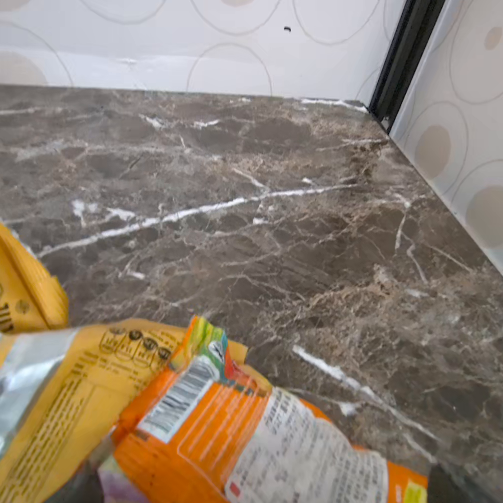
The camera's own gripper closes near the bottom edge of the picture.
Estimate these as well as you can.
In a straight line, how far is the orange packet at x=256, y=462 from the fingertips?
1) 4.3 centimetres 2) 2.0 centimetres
2
